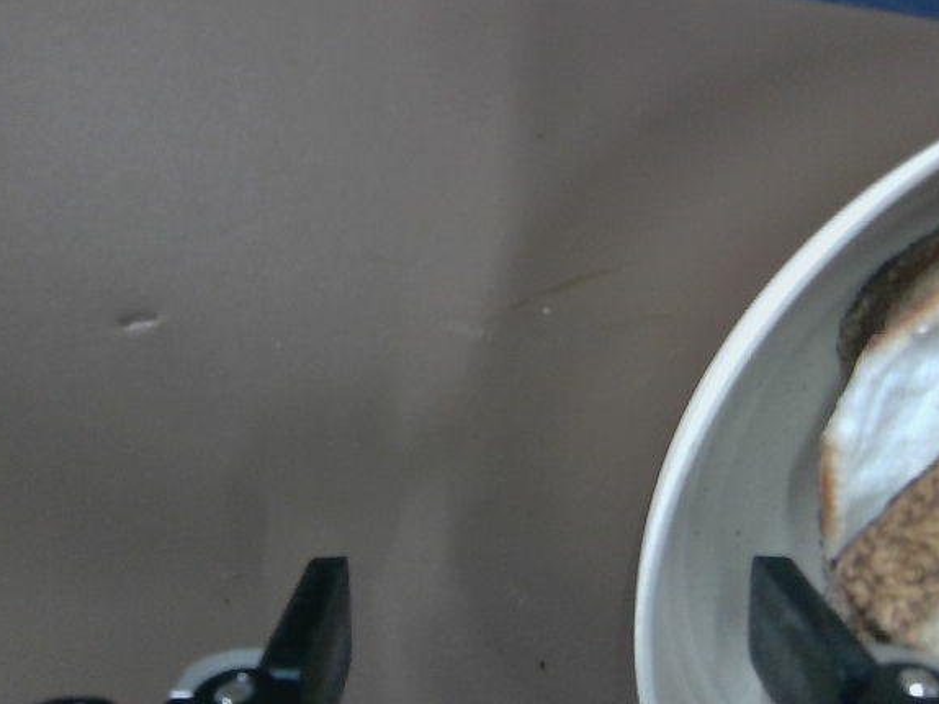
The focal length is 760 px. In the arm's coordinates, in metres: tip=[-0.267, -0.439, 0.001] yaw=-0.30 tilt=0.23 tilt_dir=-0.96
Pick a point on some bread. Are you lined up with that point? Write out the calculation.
Bread: pixel (912, 467)
Where the gripper would land: (536, 568)
Offset right in the picture ~ 0.067 m
Offset up in the picture ~ 0.031 m
Picture right, in the arm's axes = (cos(yaw), sin(yaw)) = (cos(-0.30), sin(-0.30)) = (0.955, -0.296)
Picture up, in the arm's axes = (-sin(yaw), cos(yaw)) = (0.296, 0.955)
Move = offset right * picture right + offset up * picture up = 0.067 * (0.955, -0.296) + 0.031 * (0.296, 0.955) = (0.073, 0.010) m
Goal = tip + move = (-0.267, -0.439) + (0.073, 0.010) = (-0.194, -0.429) m
Length of the move = sqrt(0.073**2 + 0.010**2) = 0.074 m
Lined up (within 0.02 m)? 0.074 >= 0.02, so no
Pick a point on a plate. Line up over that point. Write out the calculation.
Plate: pixel (736, 490)
Where the gripper would land: (536, 568)
Offset right in the picture ~ 0.046 m
Offset up in the picture ~ 0.015 m
Picture right, in the arm's axes = (cos(yaw), sin(yaw)) = (cos(-0.30), sin(-0.30)) = (0.955, -0.296)
Picture up, in the arm's axes = (-sin(yaw), cos(yaw)) = (0.296, 0.955)
Move = offset right * picture right + offset up * picture up = 0.046 * (0.955, -0.296) + 0.015 * (0.296, 0.955) = (0.048, 0.001) m
Goal = tip + move = (-0.267, -0.439) + (0.048, 0.001) = (-0.219, -0.438) m
Length of the move = sqrt(0.048**2 + 0.001**2) = 0.048 m
Lined up to begin with (within 0.02 m)? 0.048 >= 0.02, so no
